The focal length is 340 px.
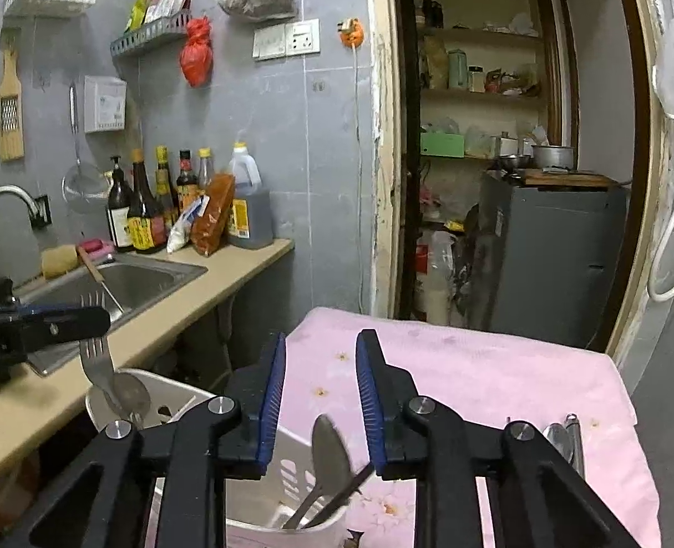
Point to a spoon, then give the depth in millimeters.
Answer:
(330,457), 137 millimeters

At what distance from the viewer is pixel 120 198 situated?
28.87 inches

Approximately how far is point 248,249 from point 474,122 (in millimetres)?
1607

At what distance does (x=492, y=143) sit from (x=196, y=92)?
5.137ft

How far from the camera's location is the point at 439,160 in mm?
1868

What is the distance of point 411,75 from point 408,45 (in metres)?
0.150

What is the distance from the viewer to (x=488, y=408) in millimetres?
331

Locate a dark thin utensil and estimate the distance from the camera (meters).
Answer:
(349, 490), 0.132 meters

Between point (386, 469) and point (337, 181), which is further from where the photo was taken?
point (337, 181)

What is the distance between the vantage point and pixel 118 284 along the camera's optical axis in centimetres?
71.5

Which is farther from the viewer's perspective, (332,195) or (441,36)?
(441,36)

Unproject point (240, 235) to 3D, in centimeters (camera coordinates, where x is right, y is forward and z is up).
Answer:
(-22.7, 77.9, 9.0)

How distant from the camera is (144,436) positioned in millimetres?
70

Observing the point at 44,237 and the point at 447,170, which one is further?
the point at 447,170

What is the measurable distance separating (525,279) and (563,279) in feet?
0.503

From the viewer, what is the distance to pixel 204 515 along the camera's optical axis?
4.7cm

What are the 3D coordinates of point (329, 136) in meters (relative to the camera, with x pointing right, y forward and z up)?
(-0.014, 0.725, 0.308)

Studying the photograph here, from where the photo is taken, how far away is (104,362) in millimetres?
155

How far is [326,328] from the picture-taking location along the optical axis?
1.522ft
